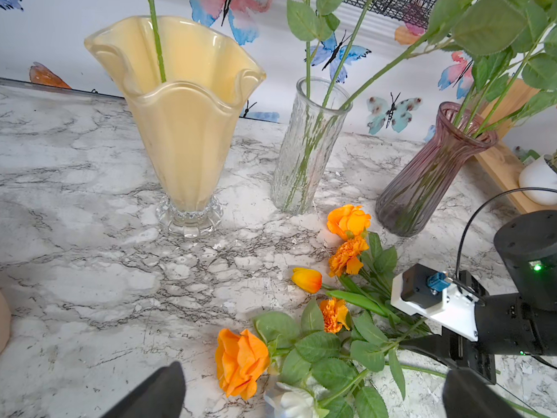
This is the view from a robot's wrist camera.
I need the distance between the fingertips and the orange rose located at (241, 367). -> The gap is 228 millimeters.
